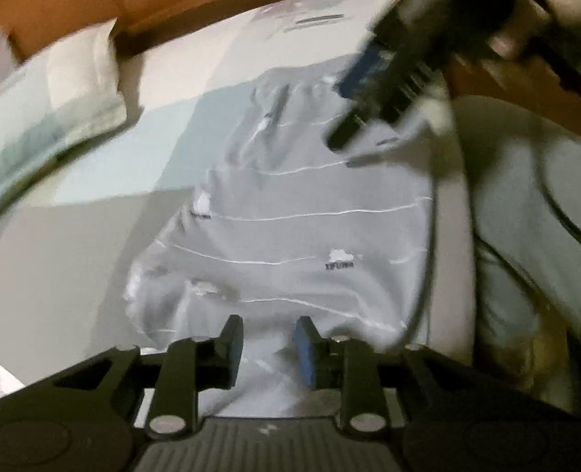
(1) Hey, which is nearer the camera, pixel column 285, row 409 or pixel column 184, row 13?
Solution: pixel column 285, row 409
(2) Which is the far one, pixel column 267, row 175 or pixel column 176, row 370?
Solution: pixel column 267, row 175
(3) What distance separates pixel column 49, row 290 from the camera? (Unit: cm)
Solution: 31.7 cm
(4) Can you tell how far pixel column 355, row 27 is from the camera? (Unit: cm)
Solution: 39.7 cm
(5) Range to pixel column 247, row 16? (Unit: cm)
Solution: 56.7 cm
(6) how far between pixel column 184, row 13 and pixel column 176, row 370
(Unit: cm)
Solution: 79.6 cm
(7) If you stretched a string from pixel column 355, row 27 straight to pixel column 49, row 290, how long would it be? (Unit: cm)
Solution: 50.8 cm
